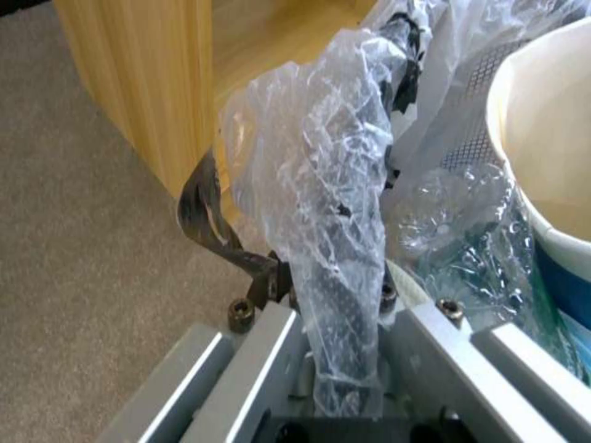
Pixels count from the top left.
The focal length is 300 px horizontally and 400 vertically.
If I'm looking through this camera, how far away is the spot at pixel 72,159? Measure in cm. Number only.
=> 53.4
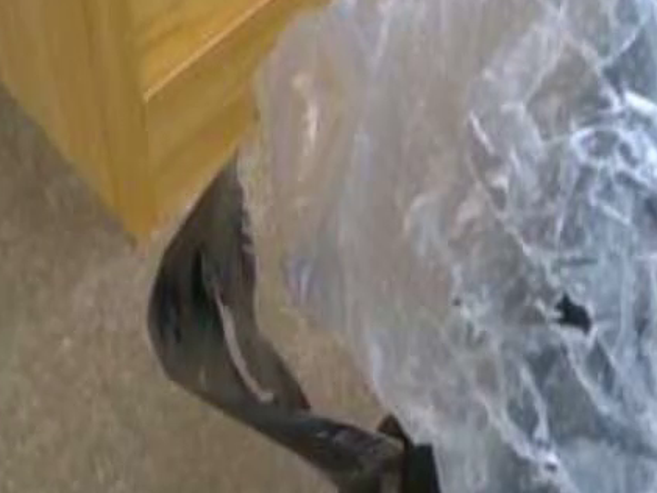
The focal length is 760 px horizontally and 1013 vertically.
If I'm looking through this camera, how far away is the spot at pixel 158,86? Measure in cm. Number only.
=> 46.2
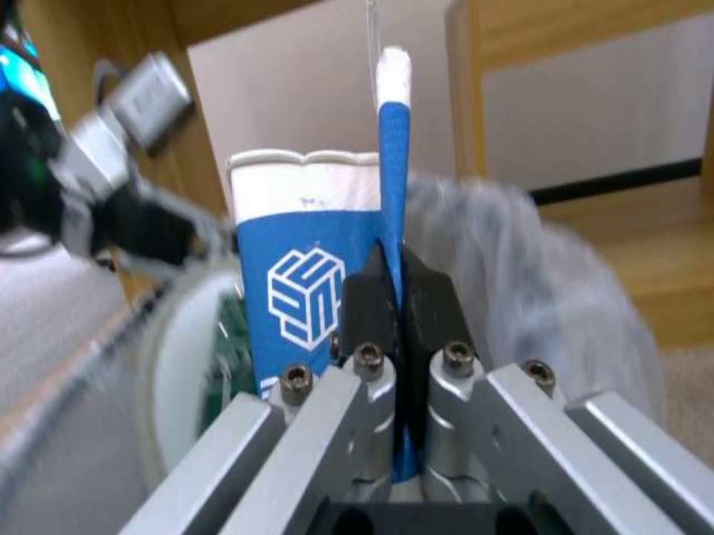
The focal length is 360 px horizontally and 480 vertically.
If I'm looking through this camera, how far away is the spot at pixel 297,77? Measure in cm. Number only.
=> 107.1
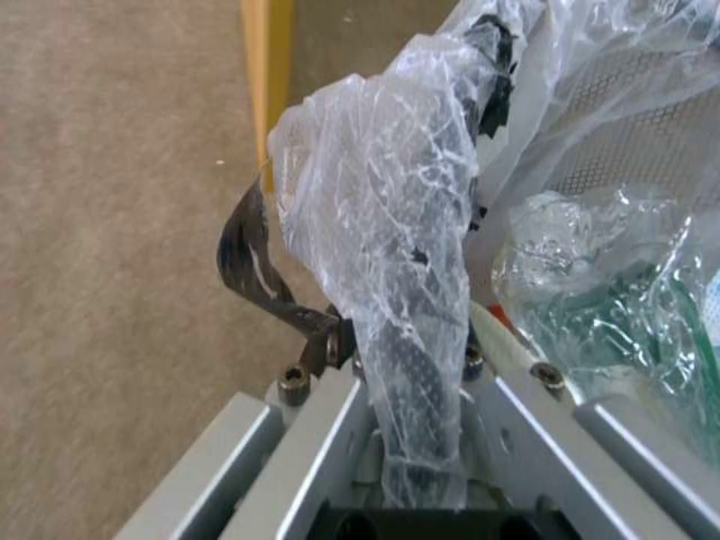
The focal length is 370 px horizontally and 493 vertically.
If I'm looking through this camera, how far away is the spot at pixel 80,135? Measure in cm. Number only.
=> 48.5
